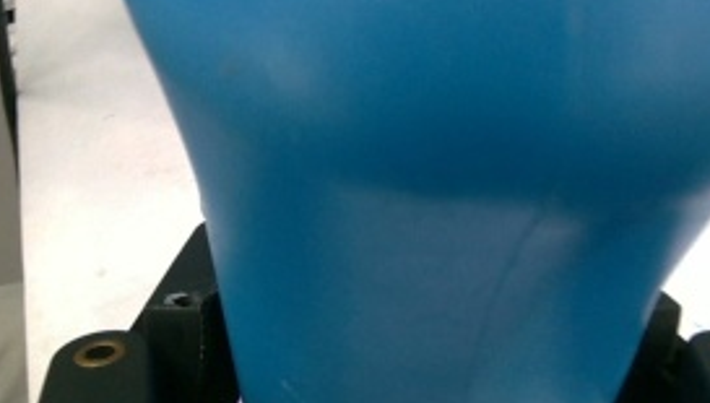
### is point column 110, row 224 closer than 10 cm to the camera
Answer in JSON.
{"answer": false}

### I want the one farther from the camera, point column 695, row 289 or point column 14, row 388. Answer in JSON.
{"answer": "point column 14, row 388"}

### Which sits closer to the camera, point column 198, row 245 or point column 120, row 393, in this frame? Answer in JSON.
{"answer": "point column 120, row 393"}

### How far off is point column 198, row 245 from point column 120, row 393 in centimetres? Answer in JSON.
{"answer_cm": 3.6}

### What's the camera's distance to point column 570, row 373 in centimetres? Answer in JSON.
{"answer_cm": 5.9}

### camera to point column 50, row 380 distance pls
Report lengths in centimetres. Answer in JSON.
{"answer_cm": 6.1}

